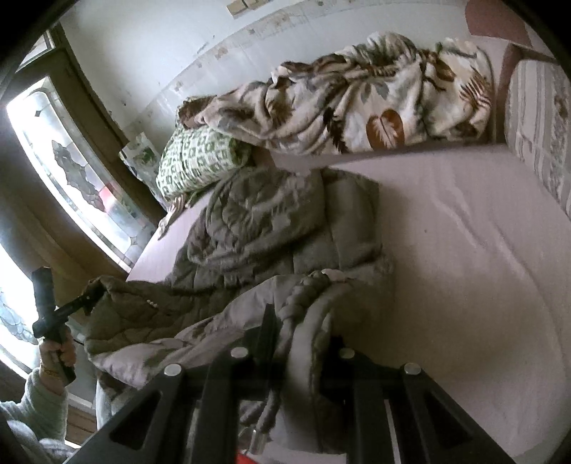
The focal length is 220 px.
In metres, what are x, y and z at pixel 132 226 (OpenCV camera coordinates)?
(-0.934, -0.133, 1.063)

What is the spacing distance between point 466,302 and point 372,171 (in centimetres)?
39.1

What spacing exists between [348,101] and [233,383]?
0.66m

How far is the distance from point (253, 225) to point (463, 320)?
0.34 metres

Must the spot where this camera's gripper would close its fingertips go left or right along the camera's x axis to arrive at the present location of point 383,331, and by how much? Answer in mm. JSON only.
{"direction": "right", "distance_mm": 124}

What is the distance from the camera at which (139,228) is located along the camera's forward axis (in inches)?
43.53

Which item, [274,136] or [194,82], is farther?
[194,82]

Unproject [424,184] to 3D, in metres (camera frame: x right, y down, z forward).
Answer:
(0.295, -0.140, 0.395)

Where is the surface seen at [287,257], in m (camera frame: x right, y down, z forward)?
(-0.002, 0.013, 0.347)

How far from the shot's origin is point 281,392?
74 mm

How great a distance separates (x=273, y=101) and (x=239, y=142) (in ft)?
0.59

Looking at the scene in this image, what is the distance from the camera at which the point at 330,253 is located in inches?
12.53

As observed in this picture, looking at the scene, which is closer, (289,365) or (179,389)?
(179,389)

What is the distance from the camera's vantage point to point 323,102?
51.6 centimetres

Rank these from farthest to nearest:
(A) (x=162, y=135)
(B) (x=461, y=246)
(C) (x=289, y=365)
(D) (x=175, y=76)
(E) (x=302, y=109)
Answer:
(A) (x=162, y=135)
(D) (x=175, y=76)
(E) (x=302, y=109)
(B) (x=461, y=246)
(C) (x=289, y=365)

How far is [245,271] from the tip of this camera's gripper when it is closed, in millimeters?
241

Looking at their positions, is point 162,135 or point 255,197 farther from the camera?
point 162,135

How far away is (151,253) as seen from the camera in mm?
745

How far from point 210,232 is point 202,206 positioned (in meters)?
0.45

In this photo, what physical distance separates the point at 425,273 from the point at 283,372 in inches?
11.32

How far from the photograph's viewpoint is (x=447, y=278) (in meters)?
0.26

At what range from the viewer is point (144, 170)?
0.98 metres

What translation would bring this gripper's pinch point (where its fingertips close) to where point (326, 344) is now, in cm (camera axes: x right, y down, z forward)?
(1.5, 0.5, -4.2)

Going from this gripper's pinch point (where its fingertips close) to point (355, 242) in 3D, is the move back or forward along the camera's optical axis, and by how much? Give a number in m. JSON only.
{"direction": "forward", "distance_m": 0.186}

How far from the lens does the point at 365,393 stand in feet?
0.19

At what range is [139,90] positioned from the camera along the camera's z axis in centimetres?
78.3

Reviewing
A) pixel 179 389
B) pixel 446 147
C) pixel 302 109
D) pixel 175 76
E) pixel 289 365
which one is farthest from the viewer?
pixel 175 76
